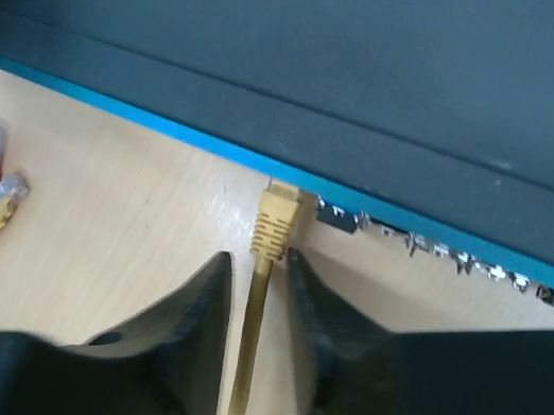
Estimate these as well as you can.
Question: The spot at pixel (x=49, y=162) is less than 8.9 centimetres from camera, true? True or false?
Answer: false

Question: What depth would a depth sensor at the camera report for the spot at pixel (x=276, y=99)? Reply in plain English.
Answer: I'd say 11.1 centimetres.

Question: Give me the depth of the spot at pixel (x=509, y=61). Reply in plain English.
Answer: 9.3 centimetres, roughly.

